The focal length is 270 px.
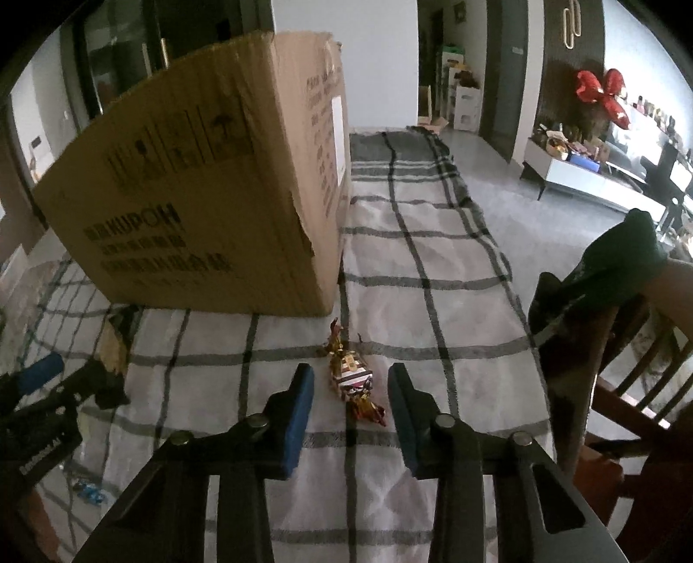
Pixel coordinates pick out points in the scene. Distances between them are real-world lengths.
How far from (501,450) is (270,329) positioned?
0.141 m

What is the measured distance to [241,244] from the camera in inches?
4.49

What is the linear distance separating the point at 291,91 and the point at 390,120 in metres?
1.216

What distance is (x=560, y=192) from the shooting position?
151.8cm

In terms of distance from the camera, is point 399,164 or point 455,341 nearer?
point 455,341

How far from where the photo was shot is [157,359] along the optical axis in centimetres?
15.0

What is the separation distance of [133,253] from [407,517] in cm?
20.8

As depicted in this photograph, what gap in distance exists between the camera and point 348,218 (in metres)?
0.223

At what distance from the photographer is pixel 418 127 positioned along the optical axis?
37.7 cm

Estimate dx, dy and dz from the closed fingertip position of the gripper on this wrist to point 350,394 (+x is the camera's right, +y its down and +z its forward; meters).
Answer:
(-0.001, 0.009, -0.007)

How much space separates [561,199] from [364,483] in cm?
243.9

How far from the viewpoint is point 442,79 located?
2.422 m

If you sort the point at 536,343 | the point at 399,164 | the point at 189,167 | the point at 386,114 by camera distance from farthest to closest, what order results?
the point at 386,114
the point at 399,164
the point at 536,343
the point at 189,167

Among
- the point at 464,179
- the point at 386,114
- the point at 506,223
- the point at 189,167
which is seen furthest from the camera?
the point at 464,179

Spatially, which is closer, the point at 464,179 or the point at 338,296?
the point at 338,296

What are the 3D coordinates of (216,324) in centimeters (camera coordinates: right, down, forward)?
(-9.2, 1.8, 16.6)

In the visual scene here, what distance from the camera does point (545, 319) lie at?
0.233m

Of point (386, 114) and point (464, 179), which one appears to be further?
point (464, 179)

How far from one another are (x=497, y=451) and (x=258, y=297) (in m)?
0.140

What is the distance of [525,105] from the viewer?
1.415 metres

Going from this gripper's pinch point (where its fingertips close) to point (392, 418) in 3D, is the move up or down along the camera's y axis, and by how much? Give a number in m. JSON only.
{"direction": "down", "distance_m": 0.023}

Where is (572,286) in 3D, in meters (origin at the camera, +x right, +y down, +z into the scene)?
(0.232, -0.012, 0.208)

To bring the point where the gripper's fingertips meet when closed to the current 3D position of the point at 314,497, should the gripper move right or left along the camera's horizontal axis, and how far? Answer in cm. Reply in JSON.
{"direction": "left", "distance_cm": 1.8}

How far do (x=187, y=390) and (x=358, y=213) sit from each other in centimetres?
19.4

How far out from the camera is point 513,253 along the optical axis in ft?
4.031

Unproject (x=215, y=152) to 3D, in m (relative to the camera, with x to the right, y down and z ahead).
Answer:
(-0.048, -0.052, 0.076)

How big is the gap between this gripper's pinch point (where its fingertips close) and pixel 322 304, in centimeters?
4.3
